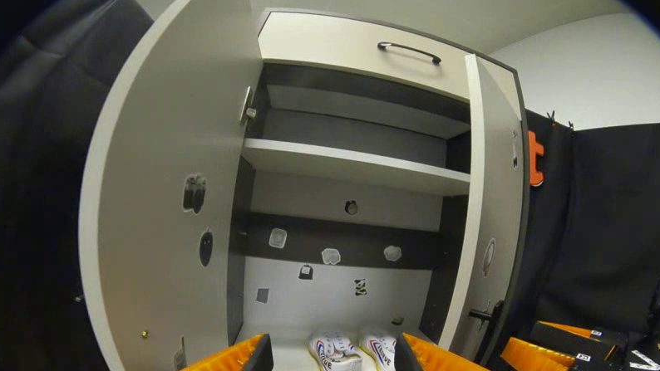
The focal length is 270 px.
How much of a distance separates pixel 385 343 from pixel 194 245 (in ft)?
1.55

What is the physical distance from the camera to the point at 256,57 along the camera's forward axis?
341 millimetres

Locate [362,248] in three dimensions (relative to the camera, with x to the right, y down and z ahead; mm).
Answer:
(81, 175, 630)

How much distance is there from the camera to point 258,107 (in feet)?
1.50

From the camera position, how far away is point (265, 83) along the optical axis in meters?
0.48

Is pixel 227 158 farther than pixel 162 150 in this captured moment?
Yes

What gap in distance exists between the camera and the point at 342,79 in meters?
0.44

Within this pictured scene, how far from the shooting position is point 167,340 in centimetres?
13.7

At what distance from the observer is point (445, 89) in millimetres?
414

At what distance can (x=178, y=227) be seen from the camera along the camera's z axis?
0.18m

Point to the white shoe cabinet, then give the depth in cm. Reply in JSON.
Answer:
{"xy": [353, 164], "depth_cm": 43.6}

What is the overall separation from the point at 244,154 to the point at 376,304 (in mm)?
518

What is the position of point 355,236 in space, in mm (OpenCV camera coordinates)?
(62, 139, 633)

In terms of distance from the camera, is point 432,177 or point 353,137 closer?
point 432,177

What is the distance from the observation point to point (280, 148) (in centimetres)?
39.5

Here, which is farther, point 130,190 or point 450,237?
point 450,237

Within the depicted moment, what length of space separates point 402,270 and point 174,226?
591 mm

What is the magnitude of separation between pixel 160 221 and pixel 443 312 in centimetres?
62.8

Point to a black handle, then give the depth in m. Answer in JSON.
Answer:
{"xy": [409, 51], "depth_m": 0.416}
